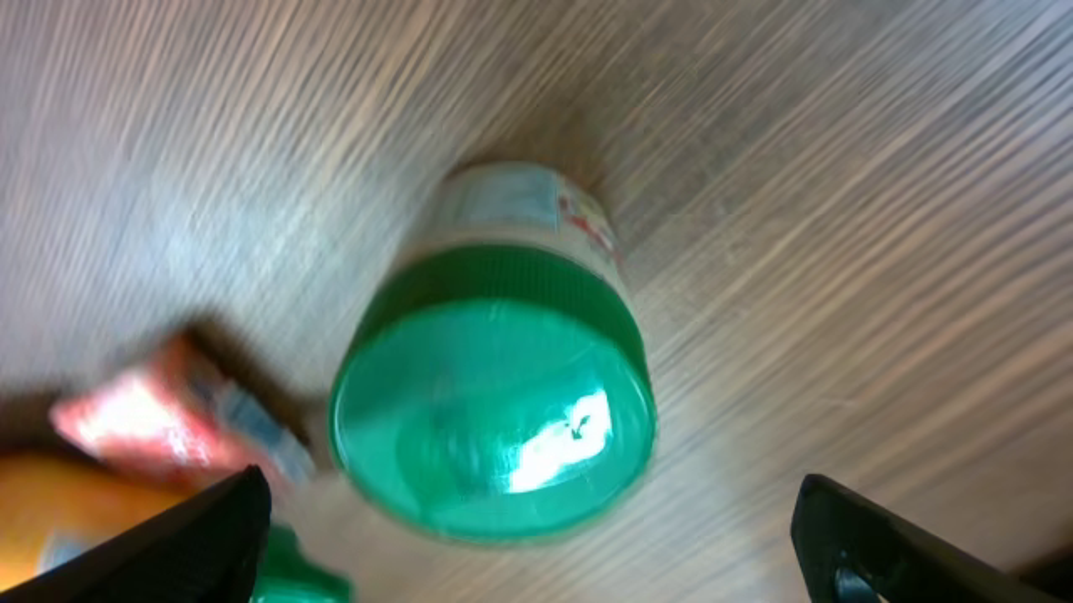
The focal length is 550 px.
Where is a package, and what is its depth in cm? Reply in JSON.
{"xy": [173, 426], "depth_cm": 18.8}
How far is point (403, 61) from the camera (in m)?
0.152
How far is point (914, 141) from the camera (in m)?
0.159
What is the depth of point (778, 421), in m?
0.216
